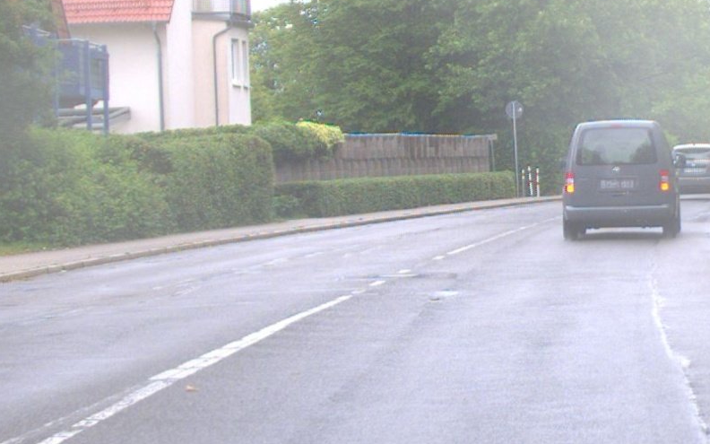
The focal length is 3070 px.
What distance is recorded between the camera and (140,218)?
186 feet

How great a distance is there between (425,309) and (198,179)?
34347 millimetres

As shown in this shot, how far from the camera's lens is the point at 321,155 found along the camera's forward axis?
75589 mm

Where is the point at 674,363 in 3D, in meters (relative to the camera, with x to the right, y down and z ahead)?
(2.11, 0.93, 20.25)

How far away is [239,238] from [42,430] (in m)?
38.0

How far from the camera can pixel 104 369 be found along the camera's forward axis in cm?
2127

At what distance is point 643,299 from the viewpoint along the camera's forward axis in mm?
28390

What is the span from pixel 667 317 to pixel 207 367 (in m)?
5.64

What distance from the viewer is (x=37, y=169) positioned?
5306cm

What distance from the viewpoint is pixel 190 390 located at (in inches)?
759

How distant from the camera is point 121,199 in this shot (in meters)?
55.5

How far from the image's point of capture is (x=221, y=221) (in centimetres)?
6342

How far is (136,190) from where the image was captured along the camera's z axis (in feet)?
185

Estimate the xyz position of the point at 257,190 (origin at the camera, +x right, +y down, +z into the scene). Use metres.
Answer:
(-2.08, -0.67, 66.00)

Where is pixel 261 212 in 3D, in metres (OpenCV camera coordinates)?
(-2.01, -0.21, 66.46)
